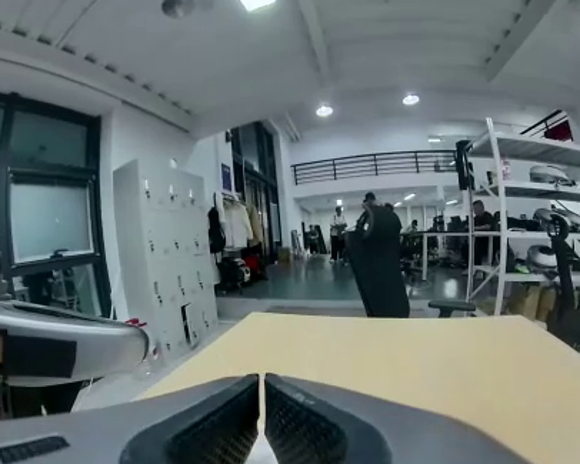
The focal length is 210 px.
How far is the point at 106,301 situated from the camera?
5.311 feet

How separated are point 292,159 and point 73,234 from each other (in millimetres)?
4382

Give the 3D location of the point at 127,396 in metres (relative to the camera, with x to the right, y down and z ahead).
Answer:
(-1.219, 1.223, 1.068)

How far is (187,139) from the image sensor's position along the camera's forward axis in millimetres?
2661

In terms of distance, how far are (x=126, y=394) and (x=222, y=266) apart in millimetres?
2012

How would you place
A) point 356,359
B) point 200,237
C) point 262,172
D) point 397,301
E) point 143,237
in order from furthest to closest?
point 262,172
point 200,237
point 143,237
point 397,301
point 356,359

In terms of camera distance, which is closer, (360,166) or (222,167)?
(222,167)

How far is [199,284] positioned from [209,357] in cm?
178.0

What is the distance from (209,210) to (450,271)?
4.030m

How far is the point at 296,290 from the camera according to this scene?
2972mm

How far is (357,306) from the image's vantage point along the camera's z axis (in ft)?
7.749

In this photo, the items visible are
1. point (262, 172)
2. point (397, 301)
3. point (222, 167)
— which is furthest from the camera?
point (262, 172)

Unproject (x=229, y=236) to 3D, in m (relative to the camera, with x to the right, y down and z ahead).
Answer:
(-0.858, 0.049, 2.998)

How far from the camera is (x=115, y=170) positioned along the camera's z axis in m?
1.565

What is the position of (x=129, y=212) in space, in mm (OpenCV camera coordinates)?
(-1310, -210, 1514)

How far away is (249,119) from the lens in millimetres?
2531

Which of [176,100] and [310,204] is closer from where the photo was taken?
[176,100]

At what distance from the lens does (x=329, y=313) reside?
7.992ft

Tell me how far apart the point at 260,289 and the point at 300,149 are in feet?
10.990

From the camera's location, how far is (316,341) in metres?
0.545

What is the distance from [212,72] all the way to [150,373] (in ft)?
9.583

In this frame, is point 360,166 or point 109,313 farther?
point 360,166

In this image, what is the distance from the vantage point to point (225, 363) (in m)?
0.436
